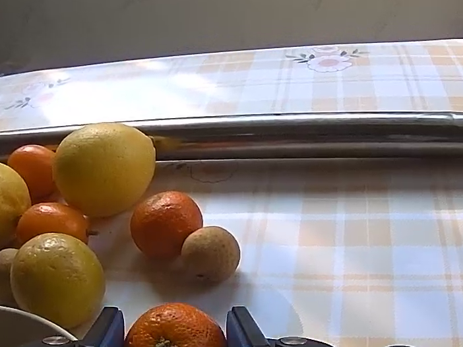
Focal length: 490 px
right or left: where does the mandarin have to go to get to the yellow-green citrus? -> left
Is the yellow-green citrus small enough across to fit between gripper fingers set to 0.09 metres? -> yes
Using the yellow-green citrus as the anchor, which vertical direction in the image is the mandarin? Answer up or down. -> up
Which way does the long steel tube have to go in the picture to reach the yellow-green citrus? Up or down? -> down
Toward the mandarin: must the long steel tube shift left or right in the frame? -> left
